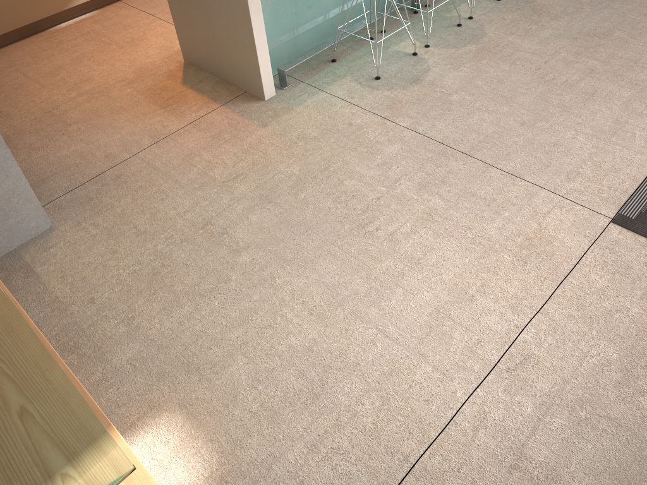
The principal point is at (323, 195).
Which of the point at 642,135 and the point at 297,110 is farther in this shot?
the point at 297,110

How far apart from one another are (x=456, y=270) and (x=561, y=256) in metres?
0.41

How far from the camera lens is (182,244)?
2363 mm

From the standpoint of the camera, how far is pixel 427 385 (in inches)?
70.7

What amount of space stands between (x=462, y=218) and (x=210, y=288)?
1070 mm

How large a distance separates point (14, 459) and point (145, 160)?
5.99ft

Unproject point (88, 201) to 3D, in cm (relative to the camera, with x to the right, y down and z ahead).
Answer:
(-111, 3, 262)

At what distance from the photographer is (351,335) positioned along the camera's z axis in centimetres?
196

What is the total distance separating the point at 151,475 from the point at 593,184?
204 centimetres

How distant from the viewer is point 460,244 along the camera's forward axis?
223 centimetres

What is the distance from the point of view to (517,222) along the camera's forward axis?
230 centimetres

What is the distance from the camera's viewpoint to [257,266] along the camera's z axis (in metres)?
2.23

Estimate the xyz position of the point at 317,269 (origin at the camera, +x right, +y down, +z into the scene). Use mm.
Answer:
(-24, 290, 2198)

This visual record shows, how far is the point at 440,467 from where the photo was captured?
5.27 ft

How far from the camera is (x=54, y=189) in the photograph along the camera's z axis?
2.71m

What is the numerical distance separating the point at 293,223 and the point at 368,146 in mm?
619

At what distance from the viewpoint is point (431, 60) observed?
3.33m

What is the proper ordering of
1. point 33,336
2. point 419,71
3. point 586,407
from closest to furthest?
point 33,336, point 586,407, point 419,71

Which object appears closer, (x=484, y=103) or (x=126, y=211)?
(x=126, y=211)

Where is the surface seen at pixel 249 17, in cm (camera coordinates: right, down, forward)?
(-37, -90, 283)

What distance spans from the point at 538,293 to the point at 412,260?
1.54ft

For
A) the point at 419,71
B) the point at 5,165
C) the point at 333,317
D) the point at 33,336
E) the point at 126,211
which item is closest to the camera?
the point at 33,336

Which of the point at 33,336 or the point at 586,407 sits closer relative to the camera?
the point at 33,336
